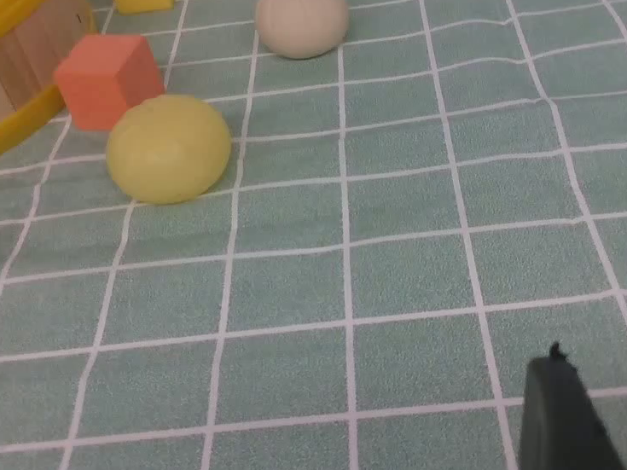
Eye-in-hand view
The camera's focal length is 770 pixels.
For the cream bun at (x=300, y=13) versus the yellow bun at (x=169, y=149), closer to the camera is the yellow bun.
For the point at (x=624, y=12) versus the point at (x=182, y=188), closer to the camera is the point at (x=182, y=188).
For the point at (x=103, y=415) versus the point at (x=44, y=136), closer to the camera is the point at (x=103, y=415).
For the point at (x=207, y=211) versus the point at (x=113, y=461), closer to the camera is the point at (x=113, y=461).
Measured from the camera, the point at (x=276, y=286) is 30.8 cm away.
The actual distance between the point at (x=624, y=12) and the yellow bun at (x=169, y=149) is close to 24.2 cm.
